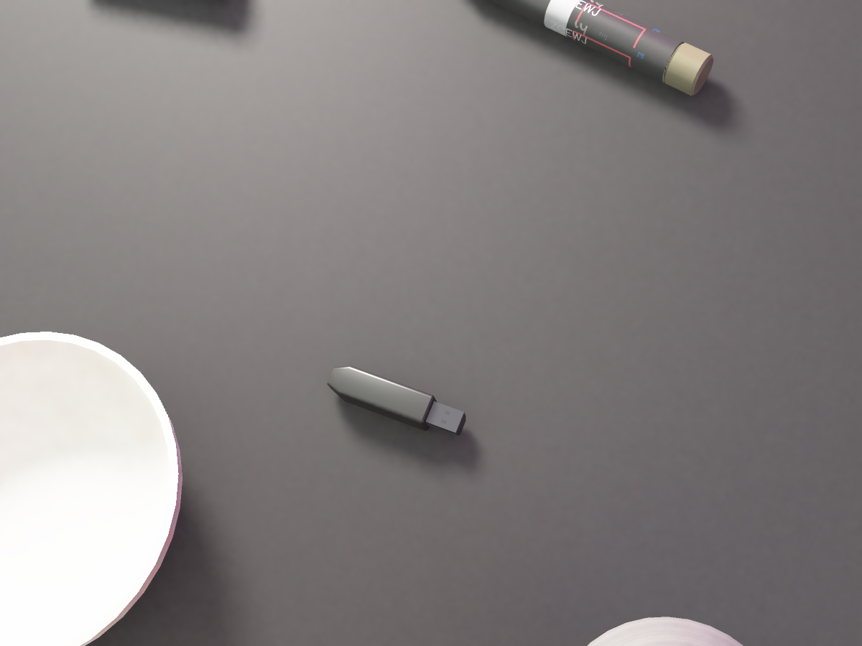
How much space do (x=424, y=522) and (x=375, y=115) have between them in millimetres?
166

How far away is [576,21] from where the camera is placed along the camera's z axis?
0.428 meters

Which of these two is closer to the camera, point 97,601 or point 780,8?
point 97,601

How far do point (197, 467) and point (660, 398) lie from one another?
0.169m

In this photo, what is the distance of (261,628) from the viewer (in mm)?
379

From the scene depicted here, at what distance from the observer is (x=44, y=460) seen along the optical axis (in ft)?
1.341

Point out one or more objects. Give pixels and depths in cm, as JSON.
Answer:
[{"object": "plug", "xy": [394, 400], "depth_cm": 38.8}]

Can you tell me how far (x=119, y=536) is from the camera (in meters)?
0.394

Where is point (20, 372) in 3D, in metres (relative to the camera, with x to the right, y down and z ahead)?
(-0.151, 0.018, 0.404)

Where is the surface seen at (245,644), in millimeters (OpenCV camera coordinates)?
(-64, 111, 378)

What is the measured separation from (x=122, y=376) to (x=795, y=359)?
238mm

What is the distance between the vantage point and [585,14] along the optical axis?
42.6 cm

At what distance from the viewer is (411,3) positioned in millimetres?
460

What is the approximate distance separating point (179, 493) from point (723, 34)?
0.888 ft

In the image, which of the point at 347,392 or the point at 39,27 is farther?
the point at 39,27

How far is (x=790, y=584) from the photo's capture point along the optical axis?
35.8 centimetres

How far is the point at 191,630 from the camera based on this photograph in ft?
1.255
